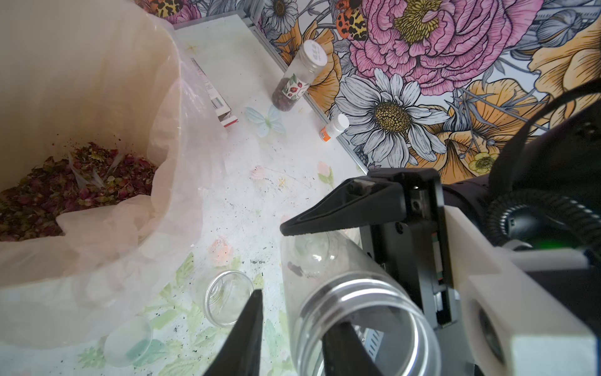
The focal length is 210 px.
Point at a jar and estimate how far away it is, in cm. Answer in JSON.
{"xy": [310, 61], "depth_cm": 45.3}
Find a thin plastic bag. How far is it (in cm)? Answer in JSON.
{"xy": [101, 80], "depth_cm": 22.8}
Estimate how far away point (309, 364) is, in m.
0.08
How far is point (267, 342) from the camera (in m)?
0.39
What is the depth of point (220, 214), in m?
0.42
